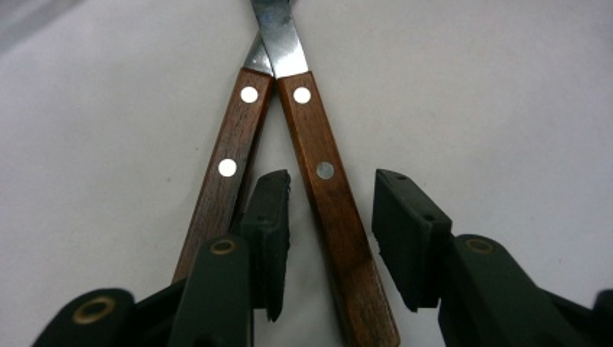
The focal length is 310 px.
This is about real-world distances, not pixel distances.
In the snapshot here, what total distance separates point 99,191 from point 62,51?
0.183 ft

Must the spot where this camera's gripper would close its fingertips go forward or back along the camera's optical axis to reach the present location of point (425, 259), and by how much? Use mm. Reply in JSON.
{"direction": "back", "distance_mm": 45}

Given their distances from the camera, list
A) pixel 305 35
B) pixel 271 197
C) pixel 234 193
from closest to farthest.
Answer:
pixel 271 197
pixel 234 193
pixel 305 35

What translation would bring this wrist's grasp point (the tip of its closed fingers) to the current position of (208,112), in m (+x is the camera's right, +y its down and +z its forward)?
(-0.046, -0.030, 0.003)

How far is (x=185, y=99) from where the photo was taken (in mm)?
117

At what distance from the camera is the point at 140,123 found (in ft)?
0.373

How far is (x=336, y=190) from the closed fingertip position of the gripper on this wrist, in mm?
10

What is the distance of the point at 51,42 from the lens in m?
0.116

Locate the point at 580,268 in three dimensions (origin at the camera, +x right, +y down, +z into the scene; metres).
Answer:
(0.104, 0.036, 0.118)

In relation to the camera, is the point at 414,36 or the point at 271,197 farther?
the point at 414,36

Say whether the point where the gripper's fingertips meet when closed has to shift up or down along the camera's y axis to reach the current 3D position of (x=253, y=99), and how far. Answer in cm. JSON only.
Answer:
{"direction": "up", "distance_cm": 3.3}

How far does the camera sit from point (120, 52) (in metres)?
0.118

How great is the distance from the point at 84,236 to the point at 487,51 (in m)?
0.171

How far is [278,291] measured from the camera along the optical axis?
0.236ft

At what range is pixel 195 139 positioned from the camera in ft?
0.376

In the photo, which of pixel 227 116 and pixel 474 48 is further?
pixel 474 48

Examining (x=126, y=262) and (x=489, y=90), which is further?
(x=489, y=90)

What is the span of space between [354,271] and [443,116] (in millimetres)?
71

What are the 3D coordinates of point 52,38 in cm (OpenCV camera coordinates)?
(-9.5, -5.1, 11.7)

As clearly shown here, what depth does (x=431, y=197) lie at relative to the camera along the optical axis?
118 millimetres

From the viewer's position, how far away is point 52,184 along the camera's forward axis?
107 mm

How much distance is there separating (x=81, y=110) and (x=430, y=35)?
13.9cm

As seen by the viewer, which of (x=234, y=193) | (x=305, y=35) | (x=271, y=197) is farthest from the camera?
(x=305, y=35)

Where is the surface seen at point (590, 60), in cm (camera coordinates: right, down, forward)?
(12.4, -5.0, 13.6)

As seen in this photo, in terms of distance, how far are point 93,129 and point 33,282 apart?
5.4cm

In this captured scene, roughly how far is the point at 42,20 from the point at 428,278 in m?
0.158

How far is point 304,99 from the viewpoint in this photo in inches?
4.27
